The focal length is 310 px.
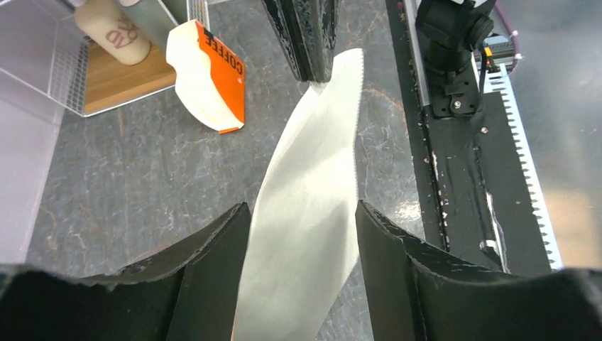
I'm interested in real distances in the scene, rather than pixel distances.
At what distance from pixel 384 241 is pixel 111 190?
61.1 centimetres

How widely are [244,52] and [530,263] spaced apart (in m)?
0.577

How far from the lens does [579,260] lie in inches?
14.67

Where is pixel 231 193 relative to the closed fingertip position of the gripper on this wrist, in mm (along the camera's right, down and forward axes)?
(-122, 19, 361)

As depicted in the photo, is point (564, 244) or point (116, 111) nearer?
point (564, 244)

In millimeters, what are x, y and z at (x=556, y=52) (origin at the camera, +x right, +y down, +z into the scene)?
(381, -179, 460)

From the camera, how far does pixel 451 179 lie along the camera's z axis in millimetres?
436

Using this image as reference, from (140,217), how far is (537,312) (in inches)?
23.40

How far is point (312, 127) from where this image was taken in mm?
121

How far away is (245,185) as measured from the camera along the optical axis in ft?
1.670

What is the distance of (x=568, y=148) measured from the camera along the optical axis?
0.415 metres

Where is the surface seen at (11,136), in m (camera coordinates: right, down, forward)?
(-0.557, -0.066, 0.574)

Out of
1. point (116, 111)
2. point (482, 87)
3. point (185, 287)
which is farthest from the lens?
point (116, 111)

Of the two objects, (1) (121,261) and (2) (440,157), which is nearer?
(2) (440,157)

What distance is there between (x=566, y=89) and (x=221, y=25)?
0.623m

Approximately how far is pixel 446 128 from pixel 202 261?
0.457 meters

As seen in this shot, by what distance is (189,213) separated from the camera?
51.7 centimetres

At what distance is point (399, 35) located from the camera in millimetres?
540

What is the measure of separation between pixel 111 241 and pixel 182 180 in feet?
0.535

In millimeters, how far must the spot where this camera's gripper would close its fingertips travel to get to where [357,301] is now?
318

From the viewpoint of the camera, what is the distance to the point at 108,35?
570 millimetres

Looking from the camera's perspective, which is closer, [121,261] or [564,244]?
[564,244]

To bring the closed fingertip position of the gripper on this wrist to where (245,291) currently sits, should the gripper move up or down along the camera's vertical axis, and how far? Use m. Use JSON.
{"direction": "down", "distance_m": 0.031}

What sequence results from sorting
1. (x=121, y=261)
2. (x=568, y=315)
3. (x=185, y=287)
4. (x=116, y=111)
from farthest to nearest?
(x=116, y=111), (x=121, y=261), (x=185, y=287), (x=568, y=315)

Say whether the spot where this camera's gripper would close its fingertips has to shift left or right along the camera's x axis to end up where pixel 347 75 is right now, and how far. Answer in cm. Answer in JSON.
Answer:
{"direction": "right", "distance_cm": 1.9}

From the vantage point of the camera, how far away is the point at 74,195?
587 mm

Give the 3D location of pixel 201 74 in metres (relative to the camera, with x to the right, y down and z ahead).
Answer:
(-0.162, -0.150, 0.476)
